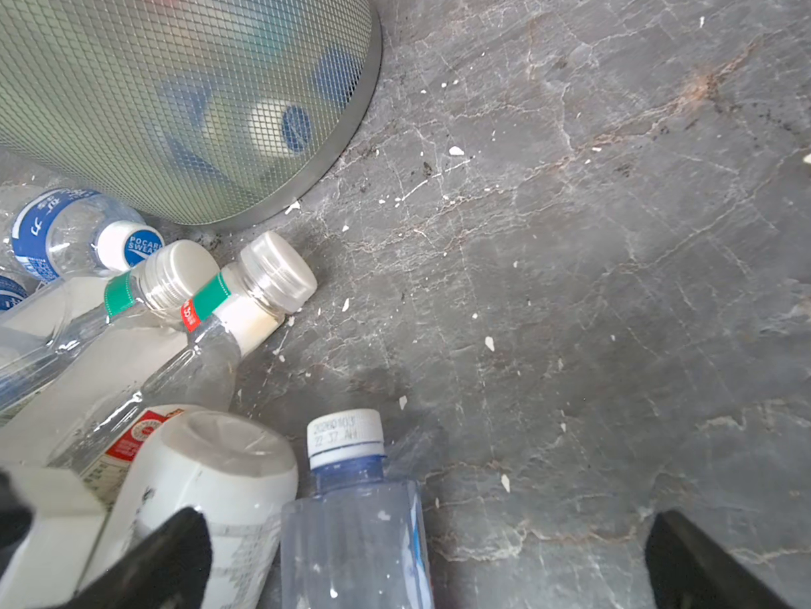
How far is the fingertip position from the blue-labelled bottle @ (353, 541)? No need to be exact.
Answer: roughly 8 centimetres
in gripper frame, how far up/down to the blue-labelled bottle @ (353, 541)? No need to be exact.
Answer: 6 centimetres down
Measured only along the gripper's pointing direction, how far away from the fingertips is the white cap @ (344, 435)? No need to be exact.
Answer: roughly 7 centimetres
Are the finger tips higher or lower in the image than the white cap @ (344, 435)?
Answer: lower
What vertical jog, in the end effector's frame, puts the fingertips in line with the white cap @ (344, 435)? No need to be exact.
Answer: 5 centimetres down
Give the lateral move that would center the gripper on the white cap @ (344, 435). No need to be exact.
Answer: 3 centimetres to the left
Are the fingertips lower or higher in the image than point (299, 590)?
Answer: higher
